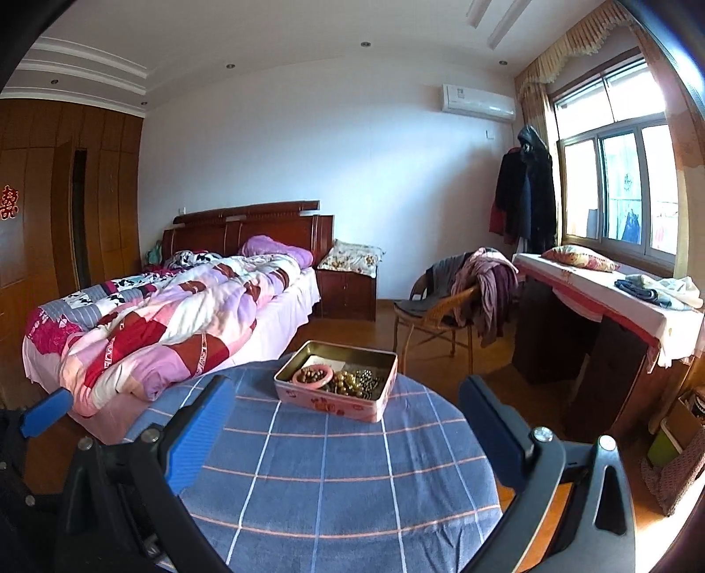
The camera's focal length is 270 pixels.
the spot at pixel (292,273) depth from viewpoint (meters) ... 1.93
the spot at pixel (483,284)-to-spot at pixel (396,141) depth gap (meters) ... 1.19
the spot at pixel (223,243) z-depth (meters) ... 2.54
